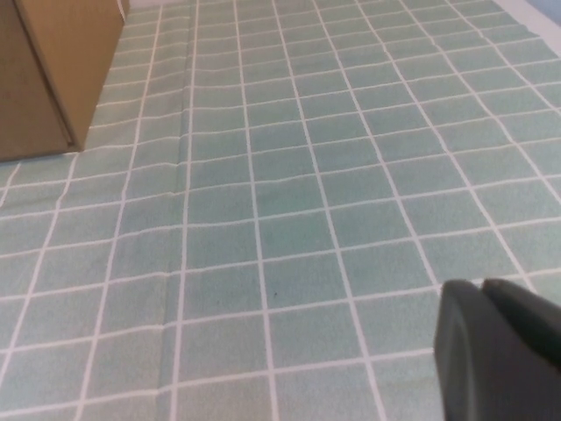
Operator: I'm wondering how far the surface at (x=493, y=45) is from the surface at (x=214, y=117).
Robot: 26.9 cm
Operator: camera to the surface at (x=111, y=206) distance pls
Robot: 37.7 cm
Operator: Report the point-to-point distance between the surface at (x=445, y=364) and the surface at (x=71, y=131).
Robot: 38.3 cm
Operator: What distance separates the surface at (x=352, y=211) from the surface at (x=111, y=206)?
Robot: 17.0 cm
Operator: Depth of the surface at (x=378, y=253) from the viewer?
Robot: 31.2 cm
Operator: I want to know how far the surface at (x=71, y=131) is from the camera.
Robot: 42.4 cm
